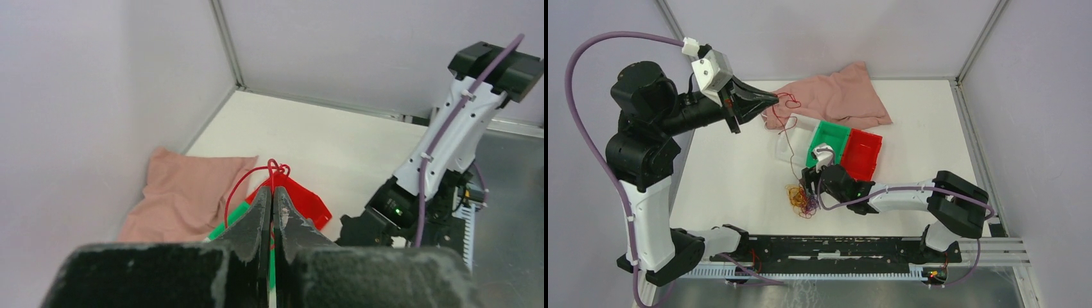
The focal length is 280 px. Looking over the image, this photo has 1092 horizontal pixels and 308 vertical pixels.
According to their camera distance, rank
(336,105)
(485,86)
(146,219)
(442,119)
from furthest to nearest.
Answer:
(336,105)
(146,219)
(442,119)
(485,86)

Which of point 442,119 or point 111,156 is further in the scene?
point 111,156

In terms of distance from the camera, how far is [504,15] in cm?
63.1

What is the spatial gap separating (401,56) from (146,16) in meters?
0.71

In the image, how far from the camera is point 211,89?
101.7 centimetres

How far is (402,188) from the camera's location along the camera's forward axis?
0.43m

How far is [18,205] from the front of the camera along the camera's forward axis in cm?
55.7

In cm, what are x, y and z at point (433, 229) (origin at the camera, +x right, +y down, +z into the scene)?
(36.8, 17.6, 64.5)

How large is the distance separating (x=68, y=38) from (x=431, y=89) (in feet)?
3.10

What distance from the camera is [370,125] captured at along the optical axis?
883 millimetres

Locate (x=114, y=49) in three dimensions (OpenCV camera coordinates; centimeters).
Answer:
(-38.8, -25.2, 65.9)

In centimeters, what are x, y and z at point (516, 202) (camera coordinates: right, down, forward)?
(57.8, 11.4, 66.0)

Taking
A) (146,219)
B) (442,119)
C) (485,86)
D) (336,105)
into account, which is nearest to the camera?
(485,86)

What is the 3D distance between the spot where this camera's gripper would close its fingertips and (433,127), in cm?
34.4

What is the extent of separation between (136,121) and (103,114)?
10.0cm

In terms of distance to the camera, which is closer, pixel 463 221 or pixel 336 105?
pixel 463 221

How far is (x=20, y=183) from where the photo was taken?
1.809ft

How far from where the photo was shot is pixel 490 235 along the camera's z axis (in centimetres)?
62.5

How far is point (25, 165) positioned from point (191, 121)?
48.7cm

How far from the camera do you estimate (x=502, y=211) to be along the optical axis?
65.1cm

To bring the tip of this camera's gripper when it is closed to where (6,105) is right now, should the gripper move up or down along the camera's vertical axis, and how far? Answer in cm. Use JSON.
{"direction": "up", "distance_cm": 11.0}

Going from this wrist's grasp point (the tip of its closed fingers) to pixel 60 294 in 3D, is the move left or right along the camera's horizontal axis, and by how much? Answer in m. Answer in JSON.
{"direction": "left", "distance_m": 0.022}

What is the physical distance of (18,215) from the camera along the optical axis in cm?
56.3

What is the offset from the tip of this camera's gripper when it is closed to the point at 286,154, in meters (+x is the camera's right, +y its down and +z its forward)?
(0.035, -0.020, 0.714)

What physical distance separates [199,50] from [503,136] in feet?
3.14

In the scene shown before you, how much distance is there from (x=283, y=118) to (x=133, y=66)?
0.48 meters

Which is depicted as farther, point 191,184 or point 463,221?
point 191,184
